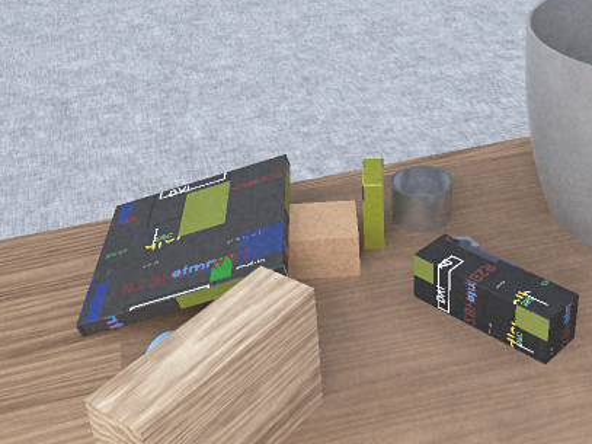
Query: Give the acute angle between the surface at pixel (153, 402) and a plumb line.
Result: 90°.
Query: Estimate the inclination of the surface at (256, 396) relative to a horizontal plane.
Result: 90°.
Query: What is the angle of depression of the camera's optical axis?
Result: 33°.
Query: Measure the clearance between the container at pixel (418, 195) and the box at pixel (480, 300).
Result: 5.0 cm.
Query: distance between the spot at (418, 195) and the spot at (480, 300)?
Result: 11.1 cm.
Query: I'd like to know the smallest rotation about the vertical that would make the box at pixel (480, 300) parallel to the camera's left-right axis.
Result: 46°.
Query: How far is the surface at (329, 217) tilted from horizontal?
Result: 0°.
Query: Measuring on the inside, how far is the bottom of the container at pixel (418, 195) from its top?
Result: 2.2 cm.
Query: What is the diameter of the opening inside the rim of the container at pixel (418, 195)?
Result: 3.8 cm.
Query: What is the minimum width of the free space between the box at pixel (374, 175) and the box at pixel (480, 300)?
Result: 4.8 cm.
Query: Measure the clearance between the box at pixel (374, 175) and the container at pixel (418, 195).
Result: 0.5 cm.
